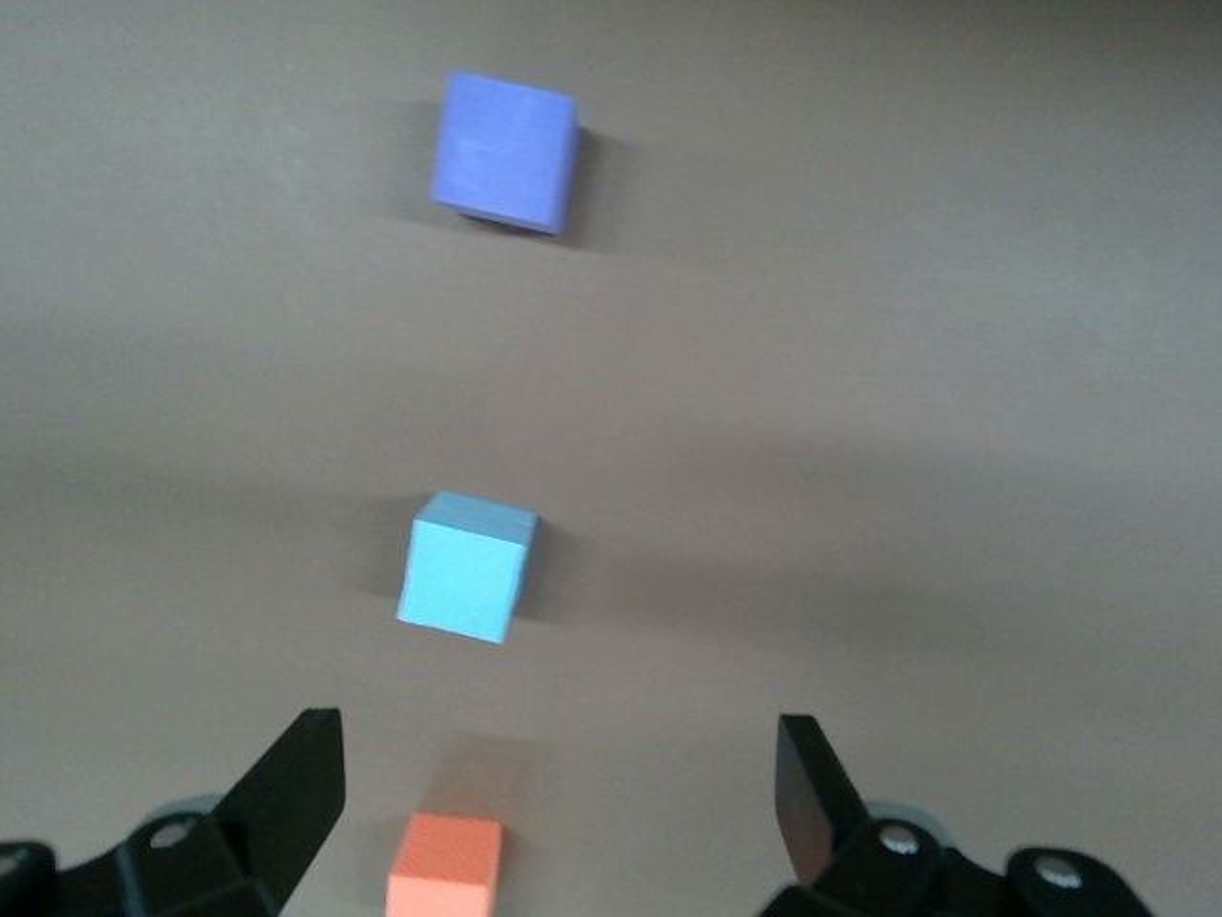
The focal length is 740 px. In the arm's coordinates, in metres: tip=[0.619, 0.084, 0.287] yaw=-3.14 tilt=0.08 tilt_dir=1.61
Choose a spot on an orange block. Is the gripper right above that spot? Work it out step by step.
Orange block: at (445, 870)
Going straight down, the gripper lands at: (591, 467)
Error right in the image ≈ -0.095 m
Error up in the image ≈ -0.248 m
Image right, in the arm's axes = (cos(yaw), sin(yaw)) = (cos(-3.14), sin(-3.14)) = (-1.000, -0.002)
Image up, in the arm's axes = (-sin(yaw), cos(yaw)) = (0.002, -1.000)
Move = error right * image right + error up * image up = -0.095 * (-1.000, -0.002) + (-0.248) * (0.002, -1.000) = (0.095, 0.248) m
Goal = tip + move = (0.619, 0.084) + (0.095, 0.248) = (0.714, 0.332) m
Distance to move = sqrt(0.095^2 + 0.248^2) = 0.266 m
Lined up (within 0.02 m)? 0.266 >= 0.02, so no
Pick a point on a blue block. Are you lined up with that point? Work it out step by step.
Blue block: at (466, 566)
Going straight down, the gripper lands at: (591, 467)
Error right in the image ≈ -0.067 m
Error up in the image ≈ -0.042 m
Image right, in the arm's axes = (cos(yaw), sin(yaw)) = (cos(-3.14), sin(-3.14)) = (-1.000, -0.002)
Image up, in the arm's axes = (-sin(yaw), cos(yaw)) = (0.002, -1.000)
Move = error right * image right + error up * image up = -0.067 * (-1.000, -0.002) + (-0.042) * (0.002, -1.000) = (0.067, 0.042) m
Goal = tip + move = (0.619, 0.084) + (0.067, 0.042) = (0.686, 0.126) m
Distance to move = sqrt(0.067^2 + 0.042^2) = 0.079 m
Lined up (within 0.02 m)? 0.079 >= 0.02, so no
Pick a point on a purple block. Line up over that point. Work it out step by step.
Purple block: at (505, 149)
Going straight down, the gripper lands at: (591, 467)
Error right in the image ≈ -0.039 m
Error up in the image ≈ 0.172 m
Image right, in the arm's axes = (cos(yaw), sin(yaw)) = (cos(-3.14), sin(-3.14)) = (-1.000, -0.002)
Image up, in the arm's axes = (-sin(yaw), cos(yaw)) = (0.002, -1.000)
Move = error right * image right + error up * image up = -0.039 * (-1.000, -0.002) + 0.172 * (0.002, -1.000) = (0.039, -0.172) m
Goal = tip + move = (0.619, 0.084) + (0.039, -0.172) = (0.658, -0.088) m
Distance to move = sqrt(0.039^2 + (-0.172)^2) = 0.176 m
Lined up already (within 0.02 m)? 0.176 >= 0.02, so no
